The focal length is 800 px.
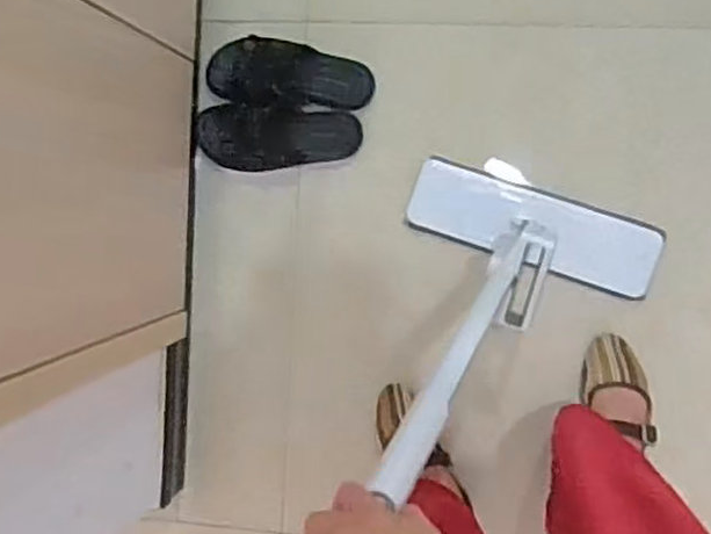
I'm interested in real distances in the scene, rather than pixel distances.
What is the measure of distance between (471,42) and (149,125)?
477mm

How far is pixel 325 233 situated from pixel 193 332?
274 mm

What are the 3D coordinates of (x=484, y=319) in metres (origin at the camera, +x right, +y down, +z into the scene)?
(0.123, 0.051, 0.774)

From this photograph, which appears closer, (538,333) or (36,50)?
(36,50)

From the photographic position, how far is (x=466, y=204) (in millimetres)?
1182

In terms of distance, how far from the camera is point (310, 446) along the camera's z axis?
4.004 feet

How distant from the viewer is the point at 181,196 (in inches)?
42.54

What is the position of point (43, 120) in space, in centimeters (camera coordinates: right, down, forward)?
(-30.3, -14.3, 75.8)

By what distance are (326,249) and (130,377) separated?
355 millimetres

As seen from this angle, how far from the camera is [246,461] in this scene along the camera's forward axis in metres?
1.246

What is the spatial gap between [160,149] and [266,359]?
39.5 centimetres

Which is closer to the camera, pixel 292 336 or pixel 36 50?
pixel 36 50

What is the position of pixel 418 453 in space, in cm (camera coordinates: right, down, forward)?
(4.6, 13.7, 59.3)

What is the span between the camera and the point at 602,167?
3.720 ft

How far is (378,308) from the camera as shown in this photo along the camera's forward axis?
120.7cm

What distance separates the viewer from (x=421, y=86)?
1156mm

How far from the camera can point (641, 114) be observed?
110.2 cm

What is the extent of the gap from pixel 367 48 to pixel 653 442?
692mm

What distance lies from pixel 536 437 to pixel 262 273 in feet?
1.539

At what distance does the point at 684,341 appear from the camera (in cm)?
114.2

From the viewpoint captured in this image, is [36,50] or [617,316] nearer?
[36,50]
